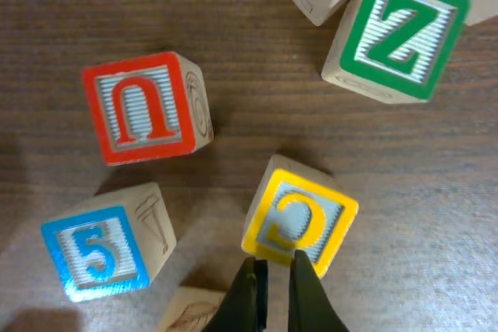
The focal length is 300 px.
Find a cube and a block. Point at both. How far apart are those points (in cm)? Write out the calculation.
Cube: pixel (301, 216), depth ≈ 9.6 cm
Block: pixel (145, 90), depth ≈ 8.9 cm
Difference across the image ≈ 6.1 cm
Depth difference = 9.6 - 8.9 = 0.7 cm
Straight-line distance = sqrt(difference across the image^2 + depth difference^2) = sqrt(6.1^2 + 0.7^2) = 6.1 cm
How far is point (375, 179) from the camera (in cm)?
12.6
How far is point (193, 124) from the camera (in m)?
0.092
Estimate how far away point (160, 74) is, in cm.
8.9
